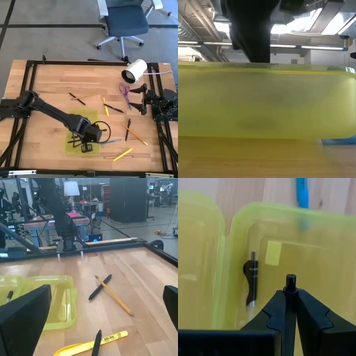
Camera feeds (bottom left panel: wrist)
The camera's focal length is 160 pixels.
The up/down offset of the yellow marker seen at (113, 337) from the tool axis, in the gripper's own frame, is 17 cm down.
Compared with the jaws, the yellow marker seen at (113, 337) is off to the right.
